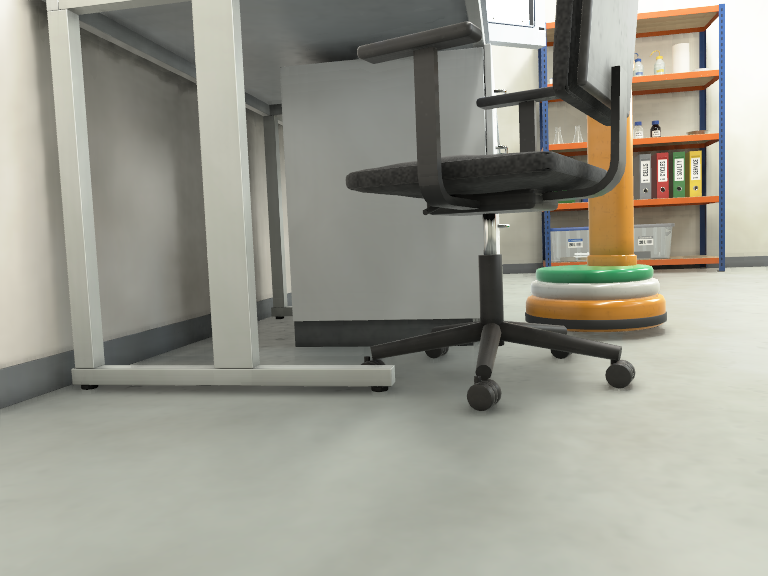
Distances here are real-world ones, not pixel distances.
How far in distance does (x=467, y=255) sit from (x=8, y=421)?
116.2 cm

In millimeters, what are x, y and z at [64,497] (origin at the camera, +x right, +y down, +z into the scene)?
(-408, 268, 806)

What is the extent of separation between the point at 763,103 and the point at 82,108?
15.865ft

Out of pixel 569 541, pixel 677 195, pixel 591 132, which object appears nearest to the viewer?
pixel 569 541

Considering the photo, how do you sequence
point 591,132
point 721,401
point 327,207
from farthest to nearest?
1. point 591,132
2. point 327,207
3. point 721,401

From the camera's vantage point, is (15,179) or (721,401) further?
(15,179)

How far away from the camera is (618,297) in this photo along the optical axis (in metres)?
1.81

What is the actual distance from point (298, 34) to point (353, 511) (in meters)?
1.38

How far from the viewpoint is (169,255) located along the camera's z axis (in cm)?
195.1

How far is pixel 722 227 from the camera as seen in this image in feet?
14.22

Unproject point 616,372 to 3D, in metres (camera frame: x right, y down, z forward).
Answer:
(0.458, 0.167, 1.242)

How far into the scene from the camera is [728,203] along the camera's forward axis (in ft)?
15.54

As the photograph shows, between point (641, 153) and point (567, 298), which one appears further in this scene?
point (641, 153)

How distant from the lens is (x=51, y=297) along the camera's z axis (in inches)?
56.89

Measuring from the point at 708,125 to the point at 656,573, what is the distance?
491.5 centimetres

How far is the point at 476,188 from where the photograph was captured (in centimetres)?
121.8

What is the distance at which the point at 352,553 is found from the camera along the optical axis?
2.070ft

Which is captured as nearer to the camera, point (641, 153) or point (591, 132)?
point (591, 132)

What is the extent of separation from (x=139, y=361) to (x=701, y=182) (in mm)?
4022

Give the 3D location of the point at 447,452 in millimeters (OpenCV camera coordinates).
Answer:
(92, 239, 916)

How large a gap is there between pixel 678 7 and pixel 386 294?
4.18 metres

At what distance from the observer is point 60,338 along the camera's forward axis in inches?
57.89

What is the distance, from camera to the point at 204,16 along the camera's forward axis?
1300 mm
